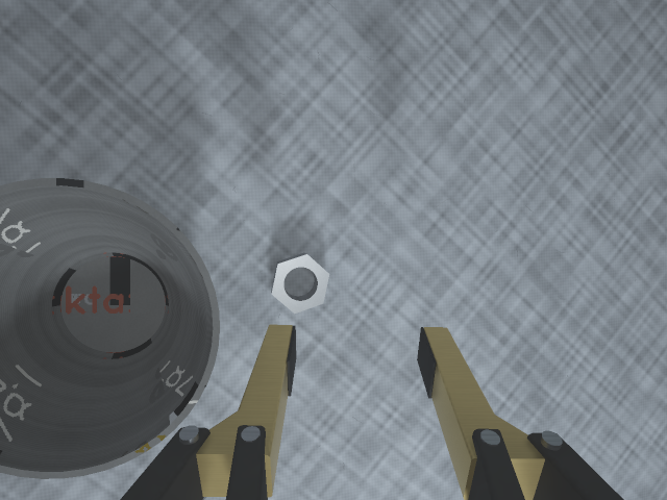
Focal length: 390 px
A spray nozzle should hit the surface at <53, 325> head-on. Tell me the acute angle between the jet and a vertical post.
Roughly 57°

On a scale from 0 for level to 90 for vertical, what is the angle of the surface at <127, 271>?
Roughly 0°

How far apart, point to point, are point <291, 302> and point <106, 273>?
Roughly 87 mm

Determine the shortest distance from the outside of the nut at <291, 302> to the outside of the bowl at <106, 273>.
Roughly 35 mm

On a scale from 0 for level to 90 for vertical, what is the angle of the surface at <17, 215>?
Roughly 63°

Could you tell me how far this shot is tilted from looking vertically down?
Roughly 11°

